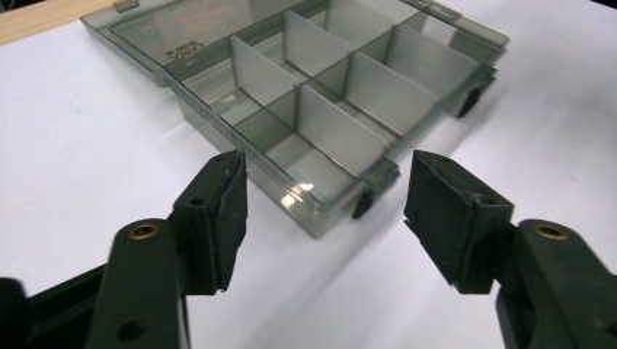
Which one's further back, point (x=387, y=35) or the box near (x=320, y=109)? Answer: point (x=387, y=35)
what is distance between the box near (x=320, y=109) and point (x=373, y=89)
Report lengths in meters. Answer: 0.050
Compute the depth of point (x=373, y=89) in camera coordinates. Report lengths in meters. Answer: 0.207
